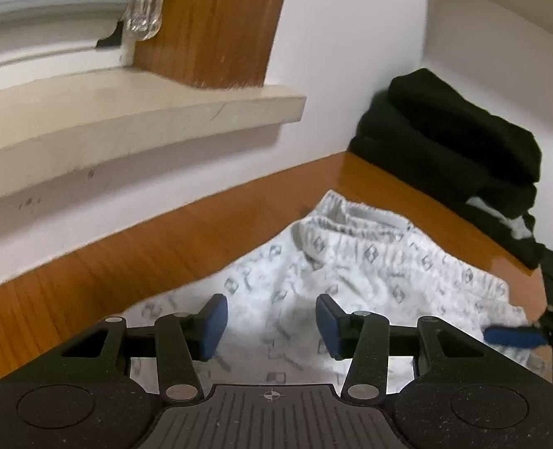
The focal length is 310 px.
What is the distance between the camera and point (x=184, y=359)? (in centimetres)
7.3 cm
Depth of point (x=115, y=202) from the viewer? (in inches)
8.3 in
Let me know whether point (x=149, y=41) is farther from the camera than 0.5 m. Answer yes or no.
No
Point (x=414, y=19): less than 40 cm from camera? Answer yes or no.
No
